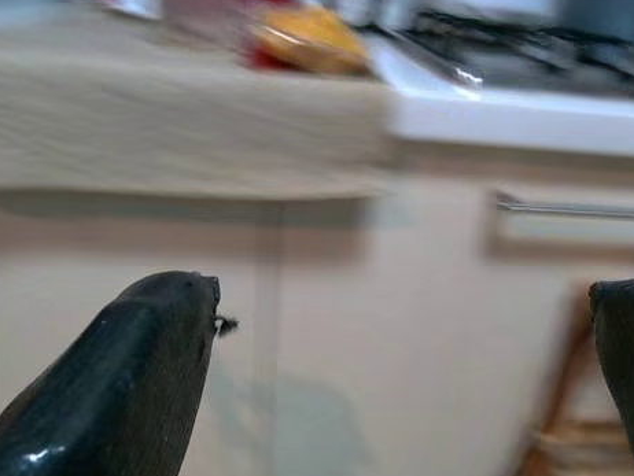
closer to camera (the surface at (394, 37) vs the surface at (442, 439)): surface at (442, 439)
closer to camera (the surface at (412, 340) vs the surface at (176, 335)): surface at (176, 335)
the surface at (625, 243) distance to camera (centimeters): 49.0
